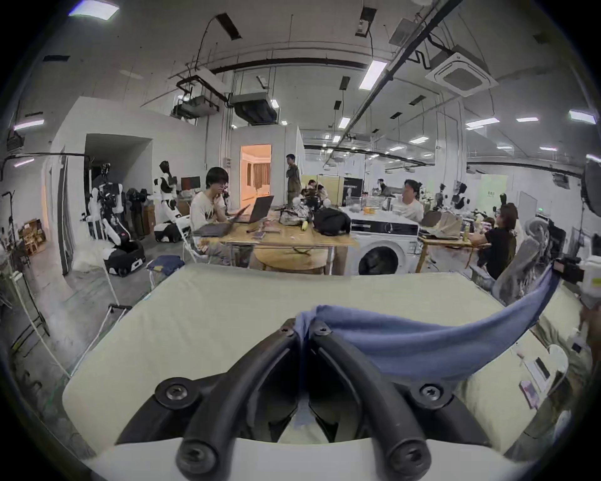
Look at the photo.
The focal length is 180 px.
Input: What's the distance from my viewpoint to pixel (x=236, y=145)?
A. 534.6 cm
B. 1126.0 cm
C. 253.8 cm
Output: A
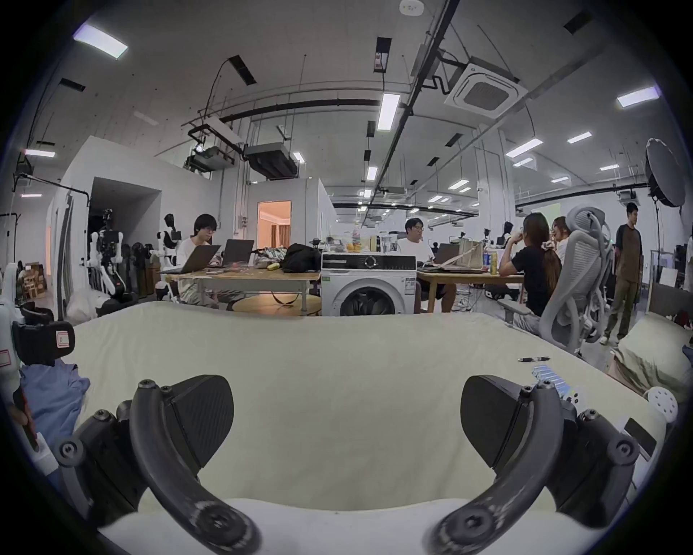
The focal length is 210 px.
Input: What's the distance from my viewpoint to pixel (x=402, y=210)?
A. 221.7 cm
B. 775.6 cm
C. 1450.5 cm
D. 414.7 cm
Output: B
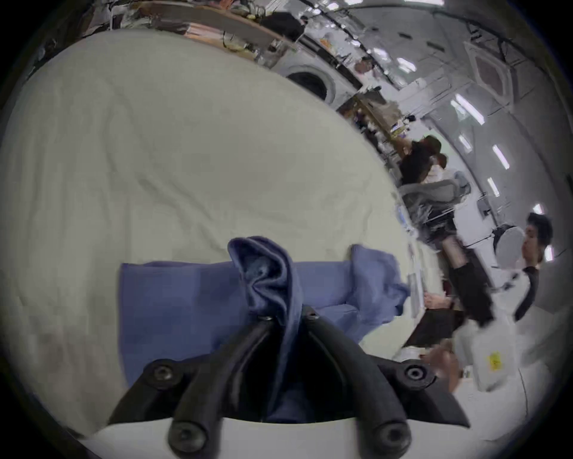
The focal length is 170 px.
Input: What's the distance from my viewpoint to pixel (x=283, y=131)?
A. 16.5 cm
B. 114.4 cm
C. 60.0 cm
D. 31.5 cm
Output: D
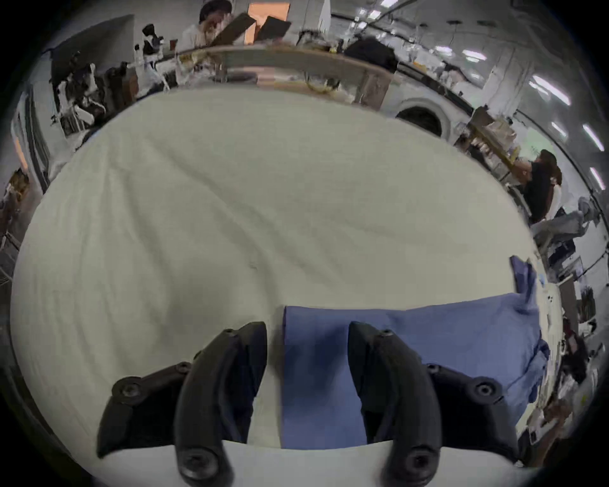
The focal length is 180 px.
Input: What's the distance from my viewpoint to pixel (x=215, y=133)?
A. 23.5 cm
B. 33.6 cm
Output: A
